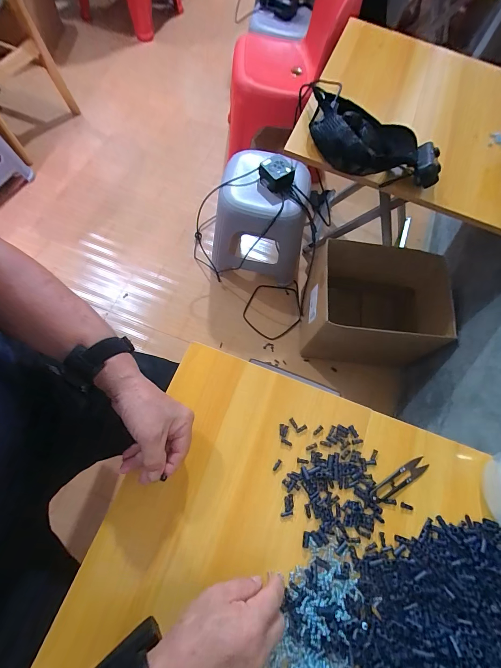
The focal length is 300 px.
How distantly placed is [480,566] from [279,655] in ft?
0.896

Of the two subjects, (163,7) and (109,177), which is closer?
(109,177)

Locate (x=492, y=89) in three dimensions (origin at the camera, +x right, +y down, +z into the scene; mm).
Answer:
(672, -677, 839)

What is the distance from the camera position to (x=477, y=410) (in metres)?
0.623

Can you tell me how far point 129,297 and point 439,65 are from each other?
1.167 metres

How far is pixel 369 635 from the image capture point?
33.5cm

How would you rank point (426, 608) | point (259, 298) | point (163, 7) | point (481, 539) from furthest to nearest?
point (163, 7), point (259, 298), point (481, 539), point (426, 608)

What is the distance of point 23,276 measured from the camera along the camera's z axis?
32.7 centimetres

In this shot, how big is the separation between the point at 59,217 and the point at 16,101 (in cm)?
67.4

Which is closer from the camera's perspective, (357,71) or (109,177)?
(357,71)

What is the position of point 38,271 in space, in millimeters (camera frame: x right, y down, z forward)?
(-238, -70, 342)

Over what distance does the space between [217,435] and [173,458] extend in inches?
3.39

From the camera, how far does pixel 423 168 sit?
0.608 meters

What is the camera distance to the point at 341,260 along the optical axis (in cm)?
98.2

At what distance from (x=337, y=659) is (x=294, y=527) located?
5.31 inches

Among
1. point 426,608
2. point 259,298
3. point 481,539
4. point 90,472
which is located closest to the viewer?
point 426,608

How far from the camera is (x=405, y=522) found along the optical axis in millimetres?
391

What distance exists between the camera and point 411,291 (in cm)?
97.9

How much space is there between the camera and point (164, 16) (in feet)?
5.640

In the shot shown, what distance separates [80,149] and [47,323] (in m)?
1.521

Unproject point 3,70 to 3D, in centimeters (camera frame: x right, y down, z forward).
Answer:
(-106.5, -113.8, 134.5)

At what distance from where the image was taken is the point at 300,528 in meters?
0.380

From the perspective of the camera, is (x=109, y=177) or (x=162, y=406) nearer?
(x=162, y=406)
